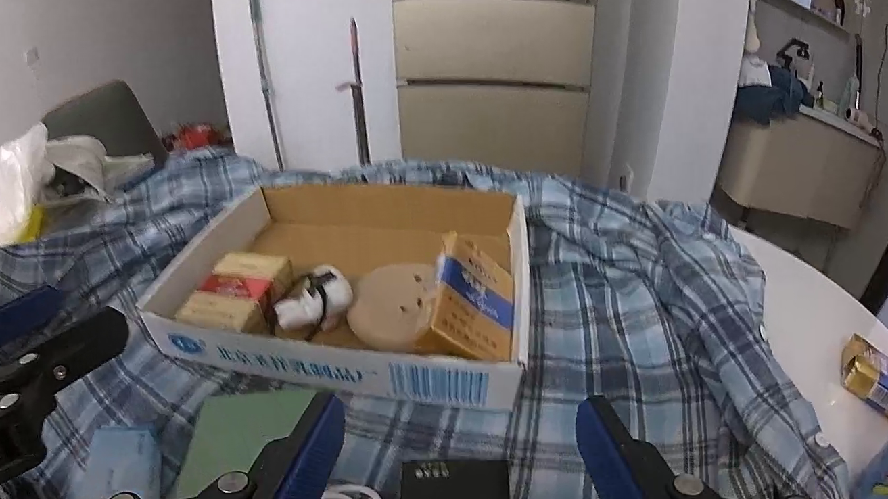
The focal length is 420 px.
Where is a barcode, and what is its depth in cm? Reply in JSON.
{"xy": [414, 382], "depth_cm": 20.7}
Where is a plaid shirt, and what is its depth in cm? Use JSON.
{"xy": [647, 296], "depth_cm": 27.0}
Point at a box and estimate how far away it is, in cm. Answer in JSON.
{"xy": [358, 229], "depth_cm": 35.8}
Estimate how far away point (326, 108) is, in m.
1.548
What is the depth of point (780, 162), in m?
1.031
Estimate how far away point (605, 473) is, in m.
0.088
